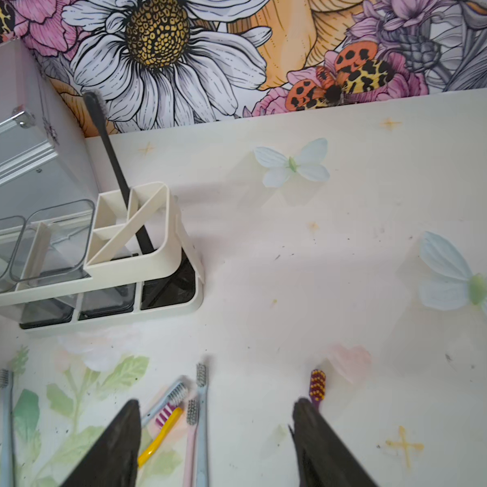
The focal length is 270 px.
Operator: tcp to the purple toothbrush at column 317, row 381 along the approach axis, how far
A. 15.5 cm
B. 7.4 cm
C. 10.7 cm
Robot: C
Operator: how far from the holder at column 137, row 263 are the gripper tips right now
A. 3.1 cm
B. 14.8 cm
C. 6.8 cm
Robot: B
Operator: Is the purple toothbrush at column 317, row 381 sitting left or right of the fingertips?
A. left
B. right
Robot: B
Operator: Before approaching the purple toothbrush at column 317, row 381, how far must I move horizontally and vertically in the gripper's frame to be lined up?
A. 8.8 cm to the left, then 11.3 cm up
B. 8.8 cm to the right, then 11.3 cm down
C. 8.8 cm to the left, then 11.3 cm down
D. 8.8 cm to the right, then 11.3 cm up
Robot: B
